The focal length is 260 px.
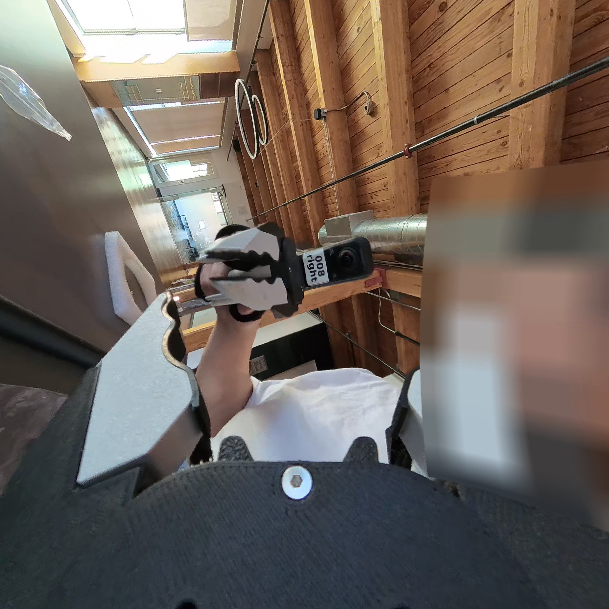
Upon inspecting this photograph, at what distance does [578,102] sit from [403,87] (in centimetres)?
144.8

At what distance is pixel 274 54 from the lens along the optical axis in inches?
192.19

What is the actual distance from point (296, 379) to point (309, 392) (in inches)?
1.66

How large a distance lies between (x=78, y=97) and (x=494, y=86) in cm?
263.1

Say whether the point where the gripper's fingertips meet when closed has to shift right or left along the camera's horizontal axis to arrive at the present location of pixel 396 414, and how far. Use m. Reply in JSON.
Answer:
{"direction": "right", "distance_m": 0.028}

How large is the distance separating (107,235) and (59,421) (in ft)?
1.065

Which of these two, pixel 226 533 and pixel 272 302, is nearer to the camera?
pixel 226 533

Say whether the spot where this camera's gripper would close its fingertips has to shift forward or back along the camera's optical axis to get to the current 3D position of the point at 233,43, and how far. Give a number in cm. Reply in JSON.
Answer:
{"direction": "forward", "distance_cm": 457.9}

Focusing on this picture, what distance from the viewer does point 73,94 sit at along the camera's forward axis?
1.223 feet

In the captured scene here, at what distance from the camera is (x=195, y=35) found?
450.6 cm

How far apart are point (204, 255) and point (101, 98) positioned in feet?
23.244

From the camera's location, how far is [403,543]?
43 mm

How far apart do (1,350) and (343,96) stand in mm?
4433

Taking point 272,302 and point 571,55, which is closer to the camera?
point 272,302

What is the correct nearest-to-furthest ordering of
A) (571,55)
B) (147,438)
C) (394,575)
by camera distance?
(394,575) → (147,438) → (571,55)

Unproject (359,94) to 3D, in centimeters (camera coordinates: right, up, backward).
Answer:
(69.1, 261.5, -319.0)

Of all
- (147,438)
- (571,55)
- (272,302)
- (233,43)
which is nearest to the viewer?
(147,438)

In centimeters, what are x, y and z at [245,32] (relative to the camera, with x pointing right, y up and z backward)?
(-101.7, 470.7, -441.7)

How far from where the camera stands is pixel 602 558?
0.143 ft

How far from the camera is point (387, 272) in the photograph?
2.853 m

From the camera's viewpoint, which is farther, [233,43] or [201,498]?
[233,43]

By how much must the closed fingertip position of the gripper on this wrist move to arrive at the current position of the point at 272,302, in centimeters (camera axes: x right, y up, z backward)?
(-2.7, -1.3, -6.5)

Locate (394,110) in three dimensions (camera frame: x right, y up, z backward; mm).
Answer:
(873, 1883, -2481)

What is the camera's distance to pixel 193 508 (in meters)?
0.047

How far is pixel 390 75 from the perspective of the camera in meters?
2.391

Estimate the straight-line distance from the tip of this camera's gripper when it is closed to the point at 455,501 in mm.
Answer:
120

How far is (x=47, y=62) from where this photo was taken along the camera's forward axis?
317 mm
